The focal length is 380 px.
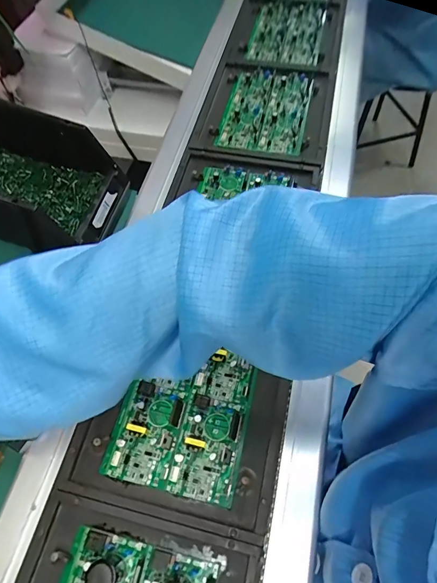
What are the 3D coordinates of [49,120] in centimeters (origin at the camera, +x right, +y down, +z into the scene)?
(-22.5, -22.8, 51.2)

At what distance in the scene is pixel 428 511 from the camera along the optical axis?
0.701 ft

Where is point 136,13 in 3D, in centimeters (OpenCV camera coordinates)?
(-20.8, -70.4, 97.6)

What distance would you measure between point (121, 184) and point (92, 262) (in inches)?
13.13

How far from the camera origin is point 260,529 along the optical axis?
389mm

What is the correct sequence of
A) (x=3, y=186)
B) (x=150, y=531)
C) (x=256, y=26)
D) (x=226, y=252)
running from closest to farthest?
(x=226, y=252) < (x=150, y=531) < (x=3, y=186) < (x=256, y=26)

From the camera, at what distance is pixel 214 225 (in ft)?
0.85

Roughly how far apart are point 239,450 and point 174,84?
733 mm

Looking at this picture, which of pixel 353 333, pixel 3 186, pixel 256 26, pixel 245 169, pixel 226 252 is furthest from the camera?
pixel 256 26

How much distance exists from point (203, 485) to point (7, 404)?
243mm

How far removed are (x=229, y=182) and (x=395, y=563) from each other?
53.5 cm

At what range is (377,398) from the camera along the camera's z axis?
282 millimetres

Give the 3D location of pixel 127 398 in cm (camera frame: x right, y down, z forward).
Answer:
(-11.2, 13.1, 46.5)

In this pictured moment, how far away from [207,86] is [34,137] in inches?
13.51

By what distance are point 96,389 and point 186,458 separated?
0.633 ft

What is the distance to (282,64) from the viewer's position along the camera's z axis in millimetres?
806

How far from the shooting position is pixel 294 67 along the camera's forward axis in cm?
79.9

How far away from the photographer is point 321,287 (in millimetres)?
223

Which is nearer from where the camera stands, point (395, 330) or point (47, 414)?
point (395, 330)

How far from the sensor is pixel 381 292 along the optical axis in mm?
210

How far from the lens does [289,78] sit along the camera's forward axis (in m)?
0.76

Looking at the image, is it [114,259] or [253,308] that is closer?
[253,308]
